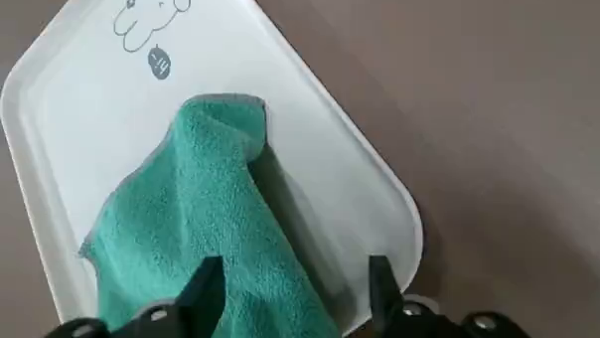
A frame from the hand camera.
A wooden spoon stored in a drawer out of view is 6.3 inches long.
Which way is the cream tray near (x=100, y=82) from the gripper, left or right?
Left.
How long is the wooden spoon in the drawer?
6.3 inches
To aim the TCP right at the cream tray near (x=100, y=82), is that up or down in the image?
Up.
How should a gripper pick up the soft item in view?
Pinch a raised fold of the fabric and lift it gently.
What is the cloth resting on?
The cloth is resting on the white tray.
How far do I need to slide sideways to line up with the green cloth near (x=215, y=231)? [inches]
1.4 inches to the left.
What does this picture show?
A teal-green fuzzy cloth with a grey edge lies on a white tray with a grey line drawing, on a brownish surface, with black gripper fingers at the bottom of the view.
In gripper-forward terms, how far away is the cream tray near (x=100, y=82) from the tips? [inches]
5.3 inches.
